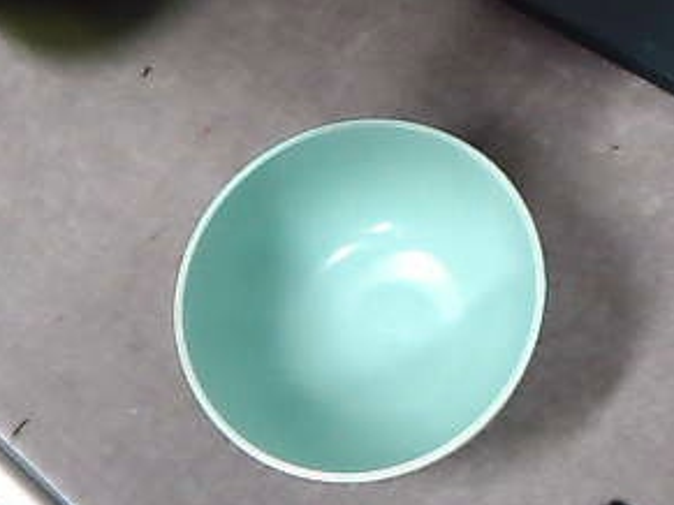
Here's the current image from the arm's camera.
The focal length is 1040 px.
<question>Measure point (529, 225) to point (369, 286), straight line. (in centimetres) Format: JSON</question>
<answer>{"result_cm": 8.1}</answer>
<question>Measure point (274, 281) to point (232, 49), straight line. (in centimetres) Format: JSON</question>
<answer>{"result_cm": 11.8}</answer>
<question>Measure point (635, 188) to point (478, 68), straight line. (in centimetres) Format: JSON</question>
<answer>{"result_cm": 7.8}</answer>
